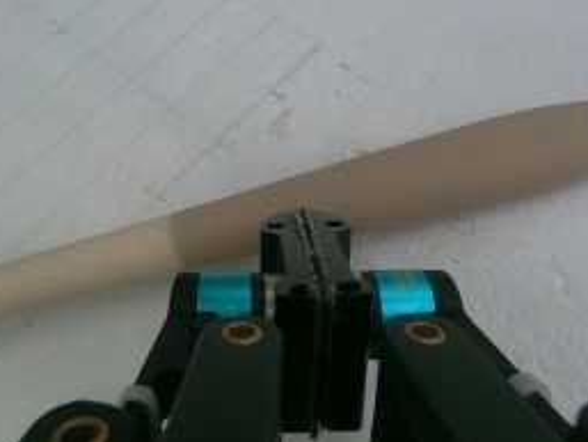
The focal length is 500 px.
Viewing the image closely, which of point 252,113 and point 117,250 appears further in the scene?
point 252,113

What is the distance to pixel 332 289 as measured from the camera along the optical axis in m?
0.074

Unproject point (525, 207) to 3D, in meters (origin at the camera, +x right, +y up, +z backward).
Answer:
(0.058, 0.003, -0.132)

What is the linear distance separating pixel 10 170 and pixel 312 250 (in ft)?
0.350

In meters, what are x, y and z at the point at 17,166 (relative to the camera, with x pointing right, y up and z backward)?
(-0.083, 0.017, -0.143)

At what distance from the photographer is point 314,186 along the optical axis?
0.107 m

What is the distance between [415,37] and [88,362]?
133 mm

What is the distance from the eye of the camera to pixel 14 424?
110 millimetres

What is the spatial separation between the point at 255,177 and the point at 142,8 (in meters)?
0.082

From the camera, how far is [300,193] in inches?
4.21

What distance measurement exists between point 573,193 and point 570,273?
0.022 metres

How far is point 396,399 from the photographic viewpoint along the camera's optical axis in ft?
0.214

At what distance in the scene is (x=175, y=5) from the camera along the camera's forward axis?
0.560 feet

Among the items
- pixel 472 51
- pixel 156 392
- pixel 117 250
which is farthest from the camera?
pixel 472 51

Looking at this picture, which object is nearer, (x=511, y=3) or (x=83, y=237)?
(x=83, y=237)

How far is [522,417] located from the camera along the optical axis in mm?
54

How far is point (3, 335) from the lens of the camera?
119 millimetres

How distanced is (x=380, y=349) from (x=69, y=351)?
0.272ft

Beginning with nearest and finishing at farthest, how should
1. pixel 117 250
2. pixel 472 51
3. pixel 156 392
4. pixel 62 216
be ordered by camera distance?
pixel 156 392 → pixel 117 250 → pixel 62 216 → pixel 472 51

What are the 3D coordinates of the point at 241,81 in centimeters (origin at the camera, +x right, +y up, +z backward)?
(-1.7, 4.3, -15.4)

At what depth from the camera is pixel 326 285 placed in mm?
77

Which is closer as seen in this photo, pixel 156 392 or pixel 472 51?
pixel 156 392

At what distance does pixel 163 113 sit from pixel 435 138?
0.080 m
